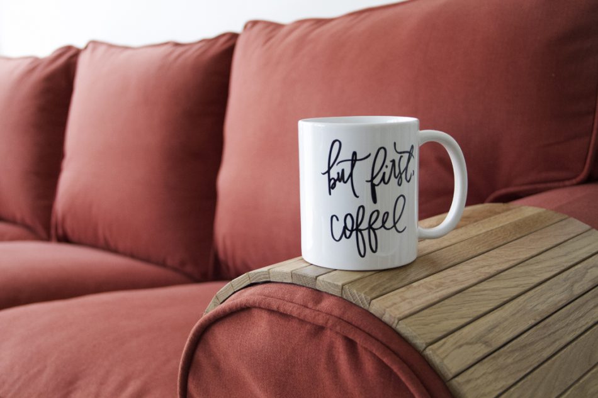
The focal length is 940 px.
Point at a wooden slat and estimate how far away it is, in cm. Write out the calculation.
Position in the image: (444, 259)
Edge pixels: (344, 297), (561, 214)
Size in the image = sqrt((561 - 344)^2 + (297 - 214)^2) = 232 px
True size: about 15.8 cm
Depth = focal length * true size / size in the image = 940 * 15.8 / 232 = 64.0 cm
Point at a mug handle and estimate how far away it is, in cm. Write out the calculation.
Position in the image: (457, 184)
Edge pixels: (445, 234), (447, 134)
Size in the image = sqrt((447 - 445)^2 + (234 - 134)^2) = 100 px
True size: about 7.0 cm
Depth = focal length * true size / size in the image = 940 * 7.0 / 100 = 65.8 cm
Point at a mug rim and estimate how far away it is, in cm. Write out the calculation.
Position in the image: (359, 121)
Edge pixels: (299, 121), (417, 119)
Size in the image = sqrt((417 - 299)^2 + (121 - 119)^2) = 118 px
True size: about 8.4 cm
Depth = focal length * true size / size in the image = 940 * 8.4 / 118 = 66.9 cm
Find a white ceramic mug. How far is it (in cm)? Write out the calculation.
Position in the image: (367, 190)
Edge pixels: (335, 268), (397, 116)
Size in the image = sqrt((397 - 335)^2 + (268 - 116)^2) = 164 px
True size: about 10.7 cm
Depth = focal length * true size / size in the image = 940 * 10.7 / 164 = 61.3 cm
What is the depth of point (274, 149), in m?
0.94
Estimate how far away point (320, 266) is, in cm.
62.7
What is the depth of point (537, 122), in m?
0.80
